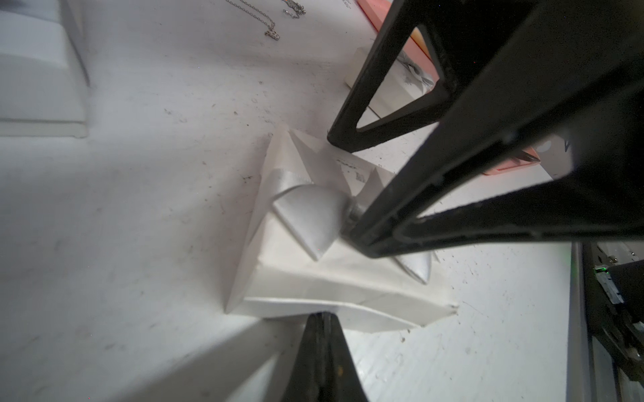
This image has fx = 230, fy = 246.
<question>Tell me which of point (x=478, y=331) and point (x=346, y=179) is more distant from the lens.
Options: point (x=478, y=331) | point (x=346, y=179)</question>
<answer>point (x=478, y=331)</answer>
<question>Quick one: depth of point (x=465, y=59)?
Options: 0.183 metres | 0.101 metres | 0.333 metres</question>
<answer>0.101 metres</answer>
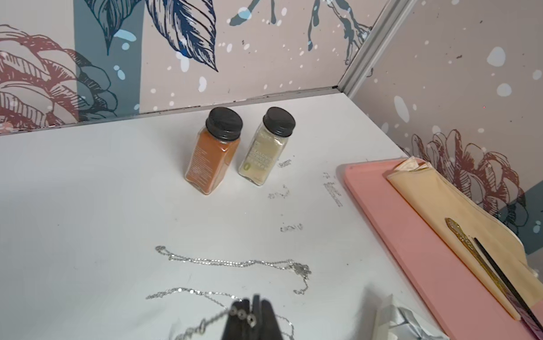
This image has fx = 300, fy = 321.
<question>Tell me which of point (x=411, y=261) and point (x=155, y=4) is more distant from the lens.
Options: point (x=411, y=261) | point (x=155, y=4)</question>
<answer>point (x=411, y=261)</answer>
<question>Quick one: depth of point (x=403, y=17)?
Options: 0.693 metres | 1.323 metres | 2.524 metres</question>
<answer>0.693 metres</answer>
